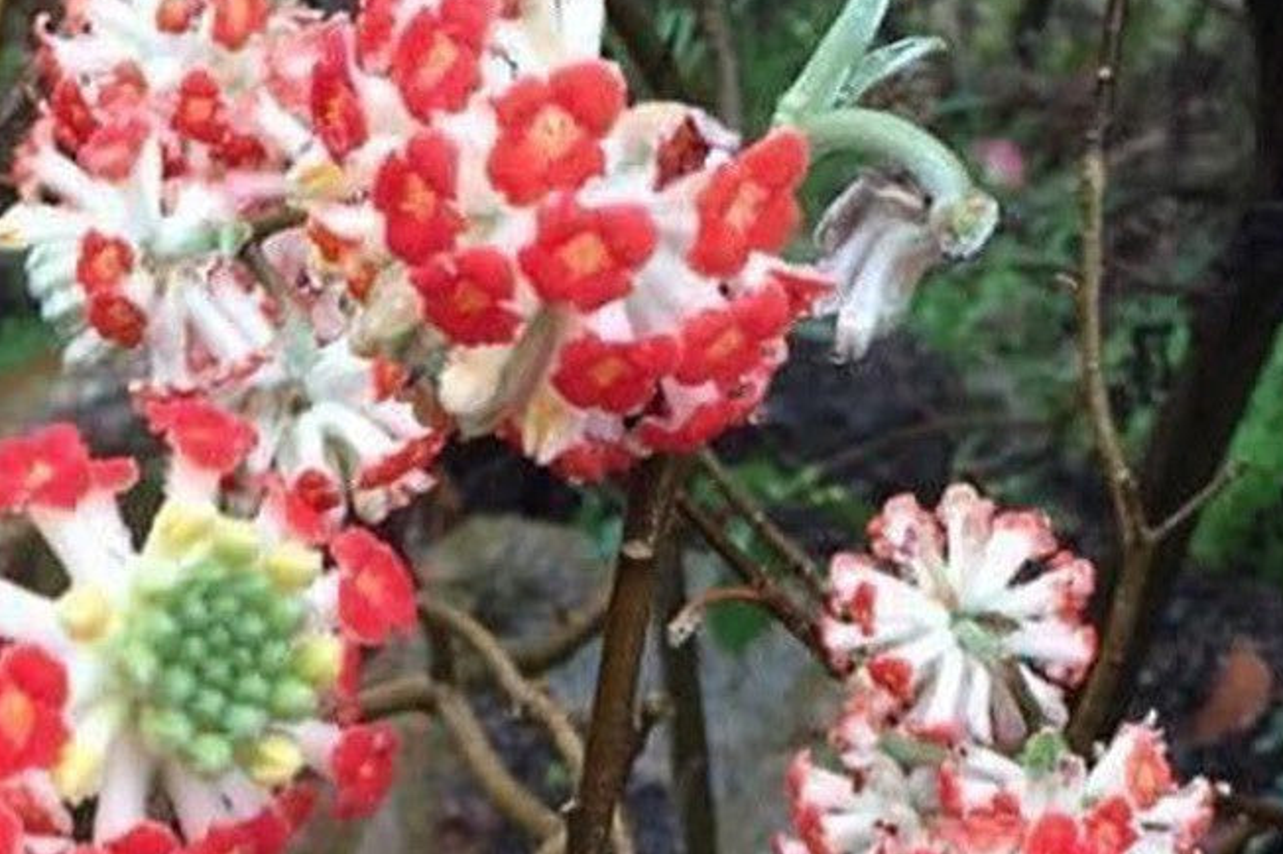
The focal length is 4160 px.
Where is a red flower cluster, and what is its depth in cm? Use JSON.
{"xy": [402, 219], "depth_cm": 60.6}
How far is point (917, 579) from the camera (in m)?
0.831
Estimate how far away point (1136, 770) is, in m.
0.761
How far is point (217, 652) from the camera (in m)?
0.599
